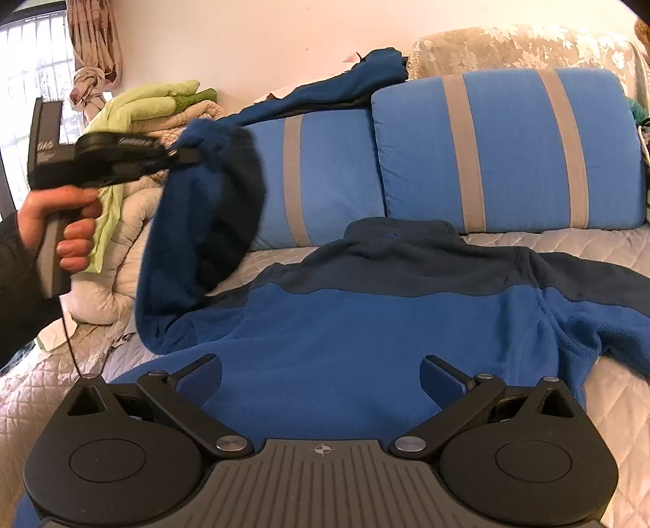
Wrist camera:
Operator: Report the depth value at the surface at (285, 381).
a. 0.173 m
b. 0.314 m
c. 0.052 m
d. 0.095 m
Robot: b
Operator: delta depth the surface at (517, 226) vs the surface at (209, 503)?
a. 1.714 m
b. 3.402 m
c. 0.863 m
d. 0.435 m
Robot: d
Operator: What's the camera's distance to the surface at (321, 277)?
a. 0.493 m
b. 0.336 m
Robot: a
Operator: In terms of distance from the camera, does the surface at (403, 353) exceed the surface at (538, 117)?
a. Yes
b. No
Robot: b
